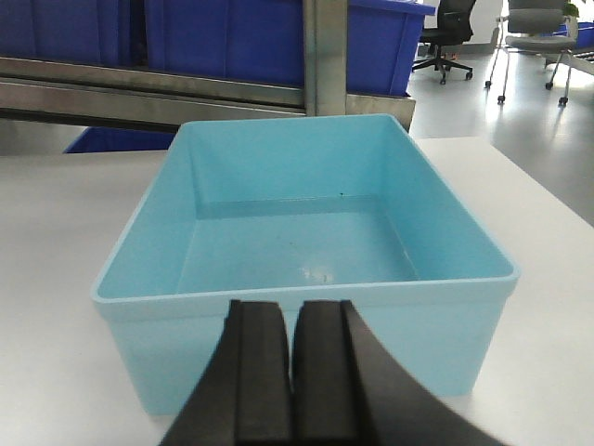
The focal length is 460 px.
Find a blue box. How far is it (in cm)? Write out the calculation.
Pixel: (418, 334)
Opposite edges: (100, 275), (497, 246)
Span in the image = sqrt((497 - 100)^2 + (275 - 246)^2) = 398 px
Actual span: about 24.5 cm
Distance from the camera = focal length * actual span / span in the image = 460 * 24.5 / 398 = 28.3 cm
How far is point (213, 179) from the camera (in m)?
0.554
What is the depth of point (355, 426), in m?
0.074
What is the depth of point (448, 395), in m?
0.321
